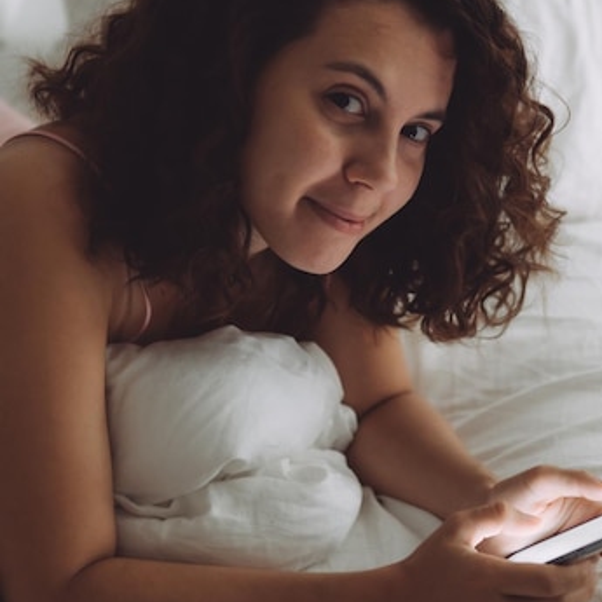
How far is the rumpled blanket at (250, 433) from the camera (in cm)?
86.5
